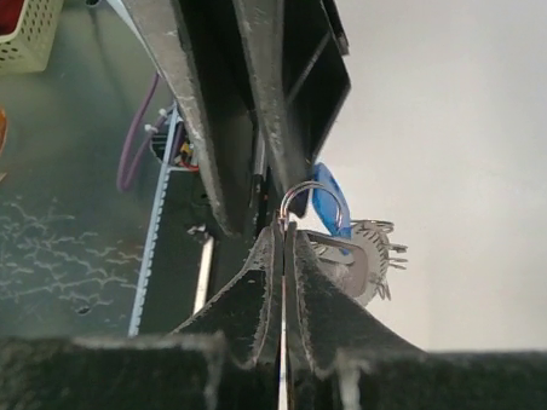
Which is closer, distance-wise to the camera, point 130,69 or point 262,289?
point 262,289

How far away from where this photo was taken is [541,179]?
56.6 centimetres

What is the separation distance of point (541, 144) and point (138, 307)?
1.606ft

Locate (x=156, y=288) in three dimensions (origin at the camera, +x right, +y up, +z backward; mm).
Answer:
(-129, -92, -590)

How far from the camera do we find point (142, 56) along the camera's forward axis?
0.734 metres

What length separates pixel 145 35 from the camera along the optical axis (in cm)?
17.2

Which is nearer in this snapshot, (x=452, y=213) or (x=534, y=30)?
(x=452, y=213)

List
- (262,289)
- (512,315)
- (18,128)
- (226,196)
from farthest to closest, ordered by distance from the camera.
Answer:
(18,128) > (512,315) > (226,196) > (262,289)

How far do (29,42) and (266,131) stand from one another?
679 millimetres

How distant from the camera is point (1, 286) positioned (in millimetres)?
624

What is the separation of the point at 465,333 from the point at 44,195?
1.710ft

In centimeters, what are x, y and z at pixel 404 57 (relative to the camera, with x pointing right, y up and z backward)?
(17.0, 19.2, -66.3)

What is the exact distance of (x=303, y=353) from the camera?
6.9cm

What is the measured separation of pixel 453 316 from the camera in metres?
0.528

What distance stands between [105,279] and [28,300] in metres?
0.094

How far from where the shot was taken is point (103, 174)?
2.175 ft

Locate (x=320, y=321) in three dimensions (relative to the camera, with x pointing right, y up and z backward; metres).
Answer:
(0.007, -0.018, -0.083)

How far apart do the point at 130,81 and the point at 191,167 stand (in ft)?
0.587

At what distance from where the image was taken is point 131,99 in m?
0.705

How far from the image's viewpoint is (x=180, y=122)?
0.678 m

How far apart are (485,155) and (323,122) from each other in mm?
452

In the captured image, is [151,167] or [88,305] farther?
[151,167]

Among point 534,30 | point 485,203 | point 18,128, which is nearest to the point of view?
point 485,203
